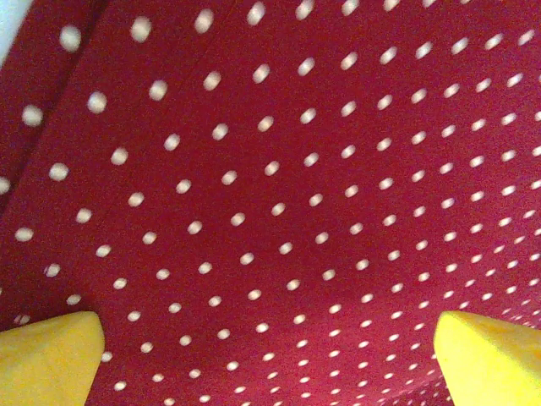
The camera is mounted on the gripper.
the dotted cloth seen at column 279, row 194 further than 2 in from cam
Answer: yes
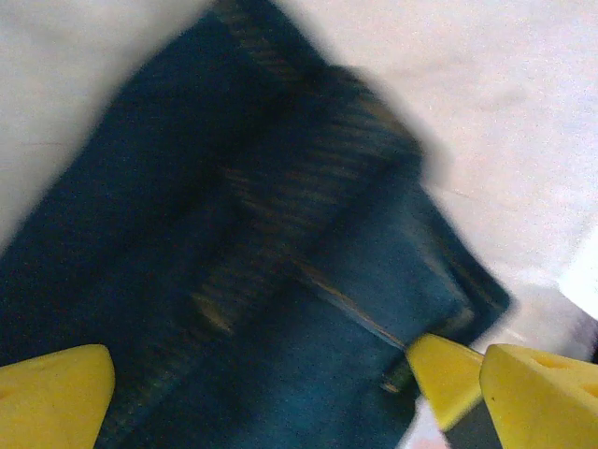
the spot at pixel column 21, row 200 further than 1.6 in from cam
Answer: yes
